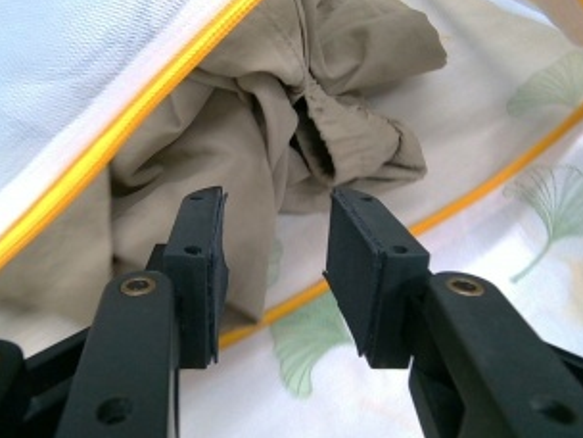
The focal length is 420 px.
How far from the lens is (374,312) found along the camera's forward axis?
0.272 feet

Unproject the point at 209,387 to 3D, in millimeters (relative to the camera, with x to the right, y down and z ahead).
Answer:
(-30, 62, 150)

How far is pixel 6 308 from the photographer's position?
5.42 inches

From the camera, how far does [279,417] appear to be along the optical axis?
0.495ft

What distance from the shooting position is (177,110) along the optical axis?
13.8 centimetres

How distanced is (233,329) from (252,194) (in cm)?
5.4

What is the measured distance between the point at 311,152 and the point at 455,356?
121 millimetres

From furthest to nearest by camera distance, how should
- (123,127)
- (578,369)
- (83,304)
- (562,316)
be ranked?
1. (562,316)
2. (83,304)
3. (123,127)
4. (578,369)

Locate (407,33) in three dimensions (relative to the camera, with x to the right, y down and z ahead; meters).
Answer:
(0.051, -0.083, 0.192)

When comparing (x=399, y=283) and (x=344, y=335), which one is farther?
(x=344, y=335)

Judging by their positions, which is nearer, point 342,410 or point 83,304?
point 83,304

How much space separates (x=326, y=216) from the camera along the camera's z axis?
0.636 feet

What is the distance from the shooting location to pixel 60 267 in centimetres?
12.7

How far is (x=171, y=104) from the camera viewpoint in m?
0.137

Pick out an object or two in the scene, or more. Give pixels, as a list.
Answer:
- crumpled beige garment (294,118)

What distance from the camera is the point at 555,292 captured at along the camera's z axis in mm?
199

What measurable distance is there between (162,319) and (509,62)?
0.934 feet

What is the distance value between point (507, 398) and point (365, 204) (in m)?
0.055
